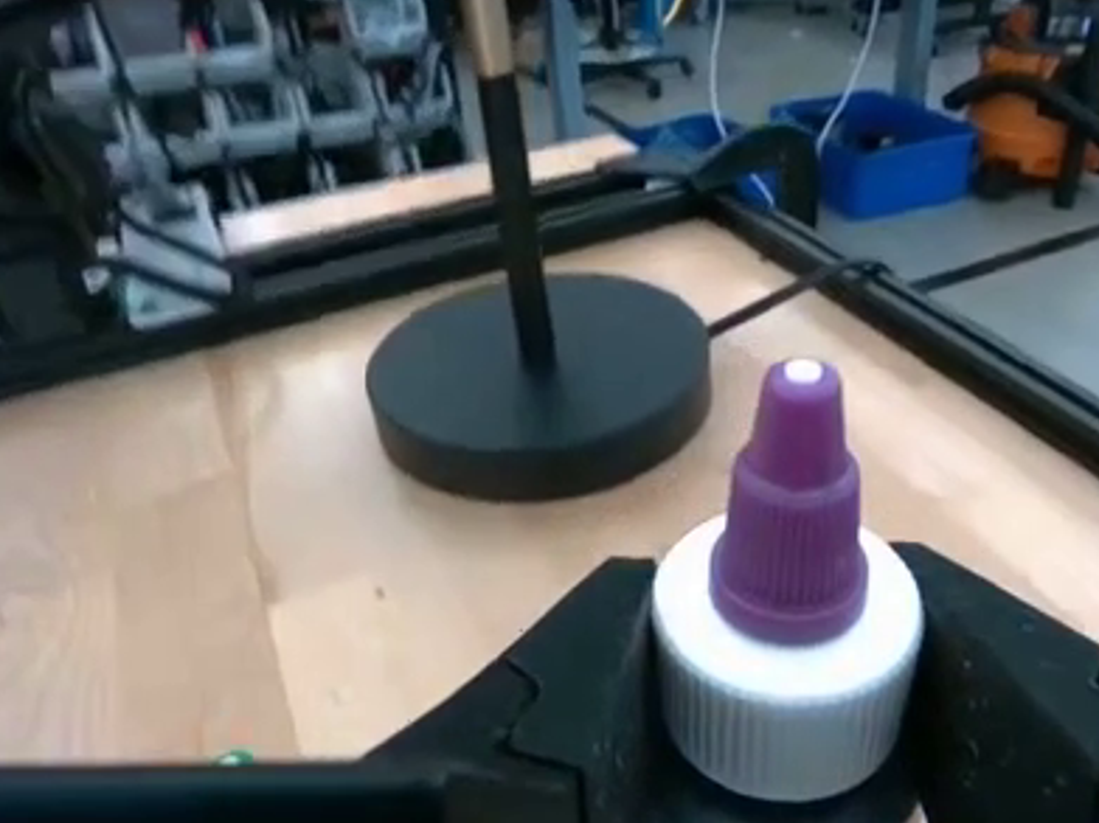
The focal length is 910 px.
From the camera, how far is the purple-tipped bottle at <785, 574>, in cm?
I'd say 7.8 cm.
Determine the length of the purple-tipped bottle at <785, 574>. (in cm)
I'd put the purple-tipped bottle at <785, 574> at 2.5 cm.
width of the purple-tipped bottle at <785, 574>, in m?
Just about 0.011 m.
